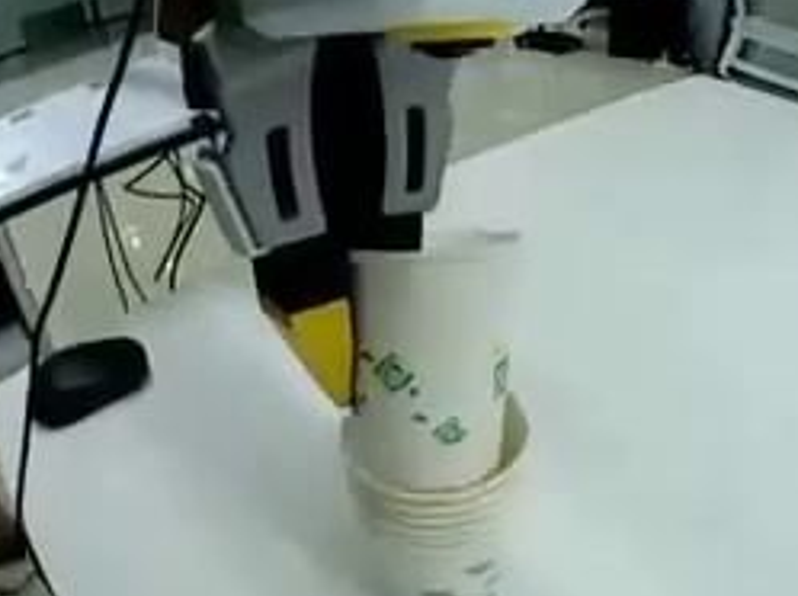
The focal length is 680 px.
From the camera's view, which of right or left makes the statement 'the black mouse at (x=88, y=376) lies to the ___ of the white paper cup at (x=437, y=302)' untrue? Return JSON.

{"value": "right"}

For a time-of-flight sensor at the lens, would the black mouse at (x=88, y=376) or the white paper cup at (x=437, y=302) return its echo later? Answer the white paper cup at (x=437, y=302) or the black mouse at (x=88, y=376). Return JSON.

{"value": "the black mouse"}

If the black mouse at (x=88, y=376) started tipping sideways toward the white paper cup at (x=437, y=302), which side of the black mouse at (x=88, y=376), left or right as the camera sees it, would need a brace? Return JSON.

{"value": "right"}

If depth keying removed only the more distant of the black mouse at (x=88, y=376) and the white paper cup at (x=437, y=302), would the white paper cup at (x=437, y=302) disappear from the picture? Return JSON.

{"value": "no"}

